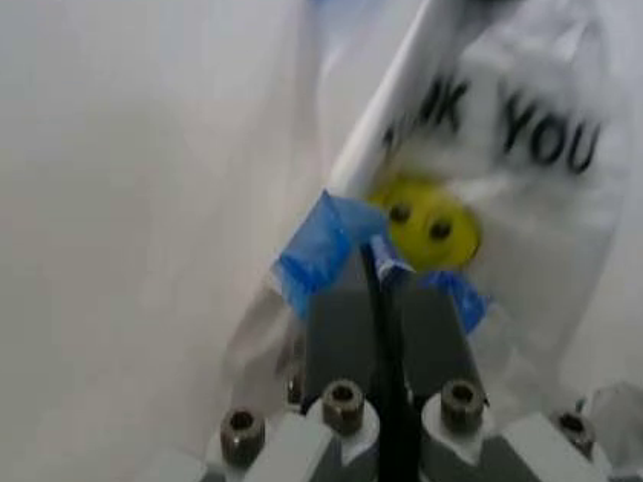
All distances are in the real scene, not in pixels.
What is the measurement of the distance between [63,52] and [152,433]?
0.304 meters

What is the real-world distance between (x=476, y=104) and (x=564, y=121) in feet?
0.219

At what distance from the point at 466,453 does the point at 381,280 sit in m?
0.049

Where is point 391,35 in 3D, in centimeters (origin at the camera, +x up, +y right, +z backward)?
(9.6, 4.4, -31.8)

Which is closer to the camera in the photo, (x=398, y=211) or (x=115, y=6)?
(x=115, y=6)

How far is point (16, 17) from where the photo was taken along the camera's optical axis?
1.056 feet

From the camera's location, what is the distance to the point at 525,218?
0.420 meters

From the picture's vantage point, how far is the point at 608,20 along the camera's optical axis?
42.1 centimetres

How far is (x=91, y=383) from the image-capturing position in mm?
469

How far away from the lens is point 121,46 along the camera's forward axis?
0.344m

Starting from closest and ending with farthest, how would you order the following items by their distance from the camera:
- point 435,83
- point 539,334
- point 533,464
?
point 533,464 < point 435,83 < point 539,334

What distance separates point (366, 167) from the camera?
0.310m

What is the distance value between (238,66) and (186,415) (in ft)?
0.938

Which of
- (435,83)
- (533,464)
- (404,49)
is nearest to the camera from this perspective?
(533,464)

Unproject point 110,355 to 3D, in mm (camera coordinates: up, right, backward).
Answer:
(-80, -193, -459)

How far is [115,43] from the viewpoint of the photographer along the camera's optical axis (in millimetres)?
341

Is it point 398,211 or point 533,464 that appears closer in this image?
point 533,464

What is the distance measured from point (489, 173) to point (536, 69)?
6.8 cm

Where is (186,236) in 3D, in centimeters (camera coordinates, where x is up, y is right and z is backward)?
(0.3, -11.3, -42.1)

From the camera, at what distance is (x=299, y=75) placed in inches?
14.96

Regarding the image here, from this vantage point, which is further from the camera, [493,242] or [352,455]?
[493,242]

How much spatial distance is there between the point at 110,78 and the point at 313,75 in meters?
0.143

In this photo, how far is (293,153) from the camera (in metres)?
0.408
